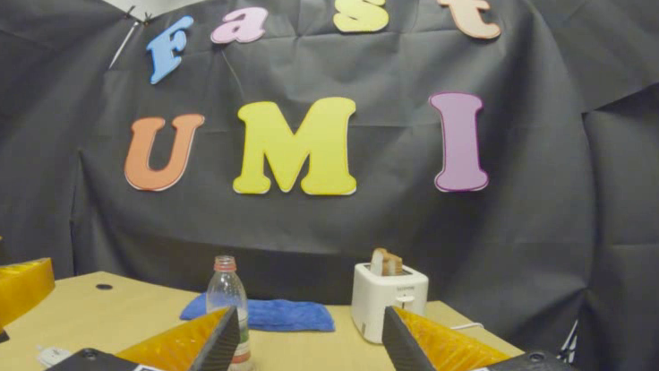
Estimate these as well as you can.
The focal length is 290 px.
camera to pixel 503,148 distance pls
That's 27.7 inches.
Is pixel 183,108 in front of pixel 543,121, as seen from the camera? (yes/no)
No.
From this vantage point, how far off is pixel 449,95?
Close to 30.0 inches.
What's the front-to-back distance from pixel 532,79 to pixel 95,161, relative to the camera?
Looks like 7.0 inches.
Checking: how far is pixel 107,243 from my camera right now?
32.7 inches, roughly.
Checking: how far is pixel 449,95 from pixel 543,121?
I'd say 13.1 inches.
